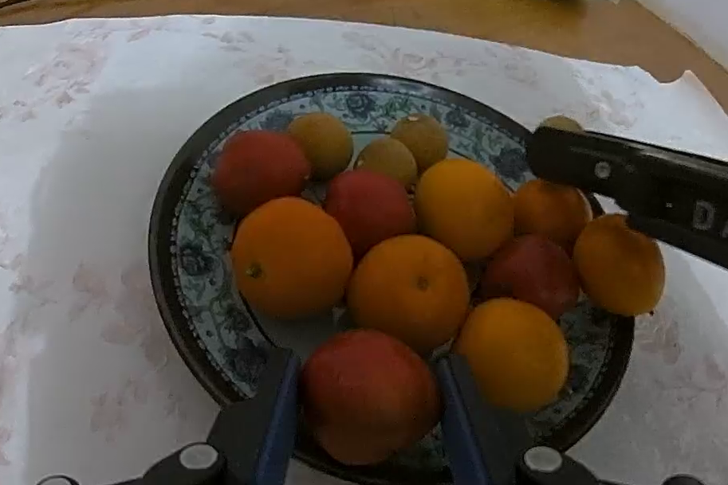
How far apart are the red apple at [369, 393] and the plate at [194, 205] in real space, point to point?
9.3 cm

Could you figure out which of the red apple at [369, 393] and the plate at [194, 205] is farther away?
the plate

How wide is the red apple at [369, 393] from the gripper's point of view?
3.1 cm

